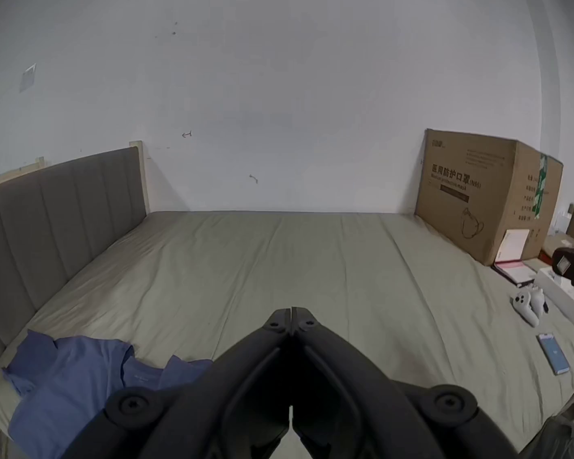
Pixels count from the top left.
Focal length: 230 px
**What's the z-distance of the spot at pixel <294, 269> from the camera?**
27.1 inches

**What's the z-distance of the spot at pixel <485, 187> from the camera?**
27.2 inches

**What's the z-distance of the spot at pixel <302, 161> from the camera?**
43.2 inches

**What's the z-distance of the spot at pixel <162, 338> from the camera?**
16.0 inches

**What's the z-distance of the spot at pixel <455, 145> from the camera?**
33.4 inches

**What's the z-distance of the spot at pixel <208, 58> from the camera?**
33.6 inches

